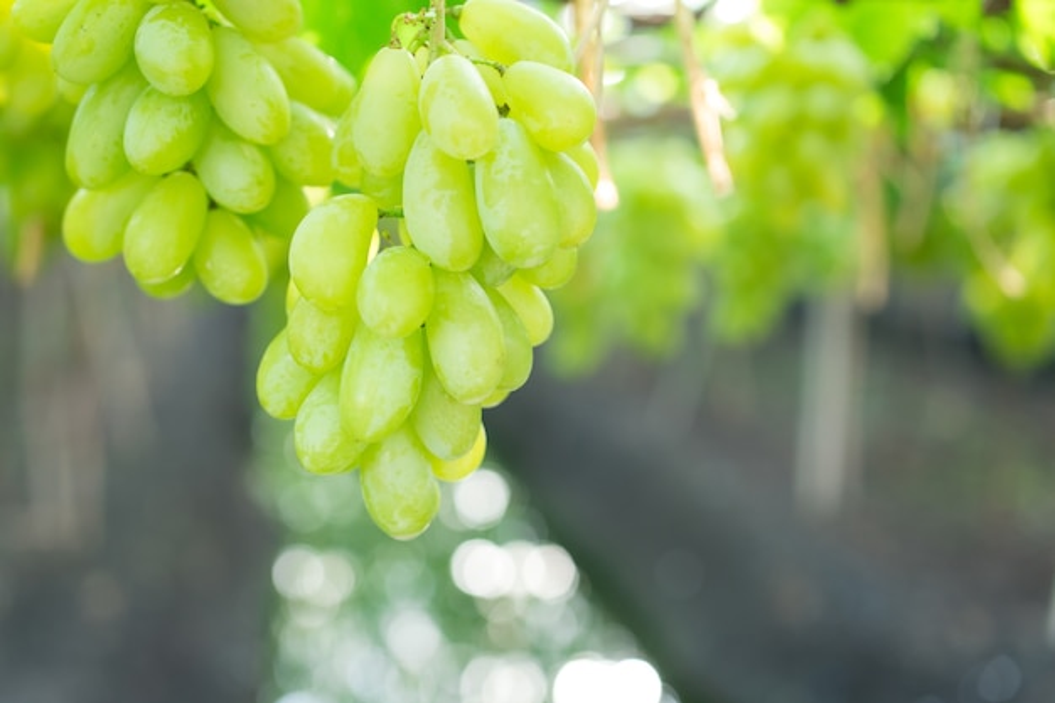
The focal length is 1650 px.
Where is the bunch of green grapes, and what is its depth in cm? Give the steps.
Pixel: (787, 167)
Edge pixels: (764, 332), (804, 22)
Size in pixels = sqrt((804 - 764)**2 + (332 - 22)**2) = 313 px
True size ~ 21.0 cm
Depth = focal length * true size / size in pixels = 1650 * 21.0 / 313 = 110.7 cm
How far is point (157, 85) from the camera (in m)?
0.660
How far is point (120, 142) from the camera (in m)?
0.680
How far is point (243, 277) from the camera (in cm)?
68.8
